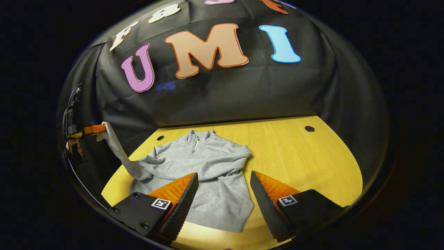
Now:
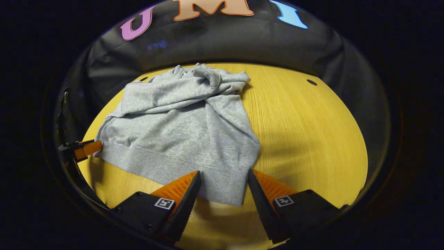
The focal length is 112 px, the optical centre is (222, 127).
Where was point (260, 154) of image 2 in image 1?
[253, 209]
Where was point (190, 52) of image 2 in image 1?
[199, 115]
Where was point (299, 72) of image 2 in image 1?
[298, 118]
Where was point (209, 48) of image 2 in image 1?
[215, 111]
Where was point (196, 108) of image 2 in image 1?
[211, 182]
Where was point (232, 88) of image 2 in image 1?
[235, 169]
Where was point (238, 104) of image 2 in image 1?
[240, 180]
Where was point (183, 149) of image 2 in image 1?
[206, 209]
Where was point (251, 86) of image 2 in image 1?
[252, 157]
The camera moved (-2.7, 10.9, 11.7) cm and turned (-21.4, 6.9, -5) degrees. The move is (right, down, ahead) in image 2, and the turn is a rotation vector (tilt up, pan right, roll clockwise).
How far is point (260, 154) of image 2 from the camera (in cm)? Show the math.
In image 1: (253, 209)
Lens distortion: too large to triangulate
Estimated depth ≈ 16.7 cm
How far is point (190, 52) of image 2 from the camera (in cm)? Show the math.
In image 1: (199, 115)
Lens distortion: too large to triangulate
Estimated depth ≈ 42.9 cm
